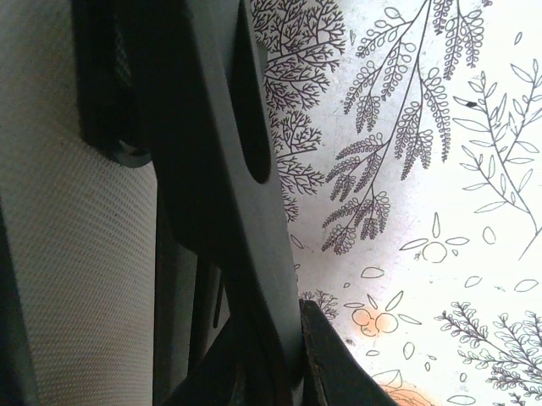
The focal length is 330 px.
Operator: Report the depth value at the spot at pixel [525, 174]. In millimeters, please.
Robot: 98
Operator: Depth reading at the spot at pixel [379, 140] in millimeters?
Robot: 112
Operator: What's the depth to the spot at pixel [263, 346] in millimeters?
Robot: 65
